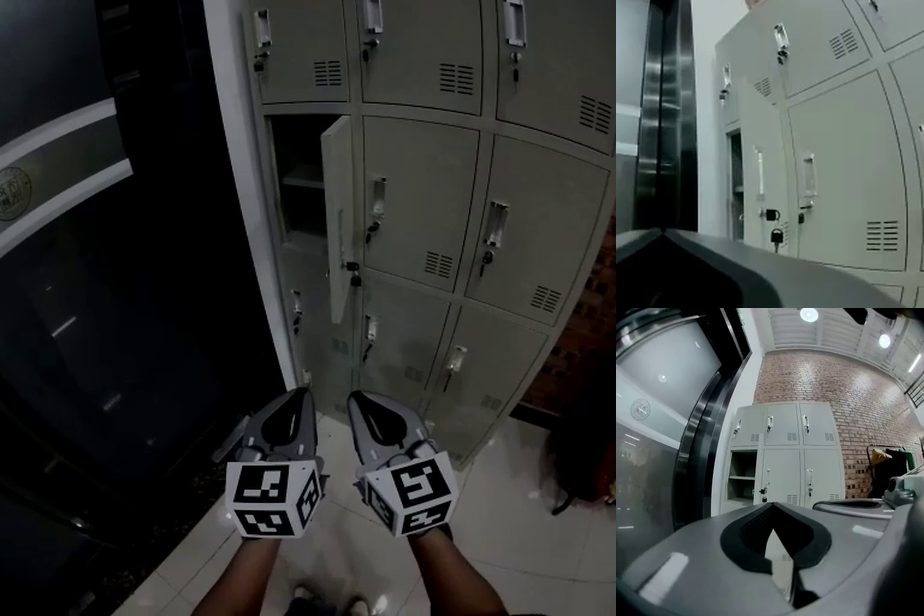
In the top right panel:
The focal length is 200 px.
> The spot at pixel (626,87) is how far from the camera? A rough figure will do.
74 cm
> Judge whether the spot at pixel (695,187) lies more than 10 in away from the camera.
yes
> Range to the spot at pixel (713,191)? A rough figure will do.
77 cm
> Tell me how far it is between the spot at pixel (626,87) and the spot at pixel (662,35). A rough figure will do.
44 cm
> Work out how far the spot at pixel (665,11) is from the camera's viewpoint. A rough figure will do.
98 cm
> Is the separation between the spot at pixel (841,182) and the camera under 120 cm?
yes
